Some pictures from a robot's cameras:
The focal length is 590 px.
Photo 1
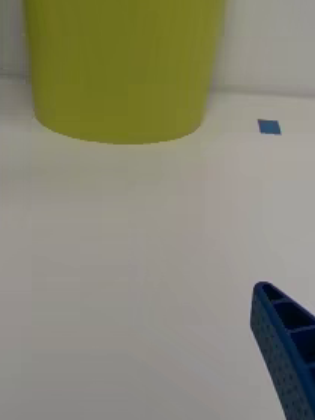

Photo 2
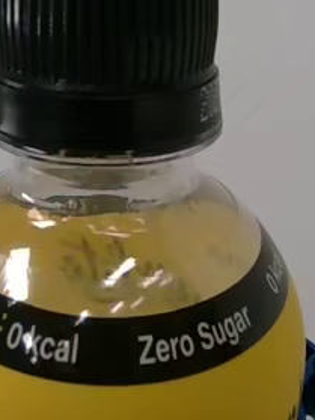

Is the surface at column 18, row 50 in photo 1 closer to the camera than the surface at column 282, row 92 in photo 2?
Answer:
No.
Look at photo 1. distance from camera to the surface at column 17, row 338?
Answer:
27.2 cm.
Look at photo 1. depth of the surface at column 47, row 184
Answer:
41.2 cm.
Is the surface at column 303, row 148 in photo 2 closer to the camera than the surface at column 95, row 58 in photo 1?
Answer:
Yes.
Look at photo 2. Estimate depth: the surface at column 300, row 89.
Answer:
32.5 cm.
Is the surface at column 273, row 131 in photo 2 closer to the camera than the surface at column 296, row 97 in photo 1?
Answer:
Yes.
